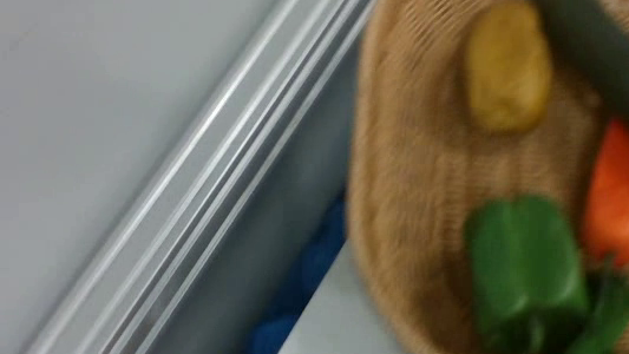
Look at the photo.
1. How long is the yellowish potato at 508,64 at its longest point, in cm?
8.8 cm
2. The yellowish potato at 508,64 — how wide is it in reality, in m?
0.056 m
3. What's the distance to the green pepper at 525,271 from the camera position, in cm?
39.2 cm
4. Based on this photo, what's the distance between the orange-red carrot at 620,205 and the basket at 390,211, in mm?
141 mm
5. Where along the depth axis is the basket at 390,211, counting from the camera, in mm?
462 mm
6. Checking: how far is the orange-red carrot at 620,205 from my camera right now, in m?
0.426 m
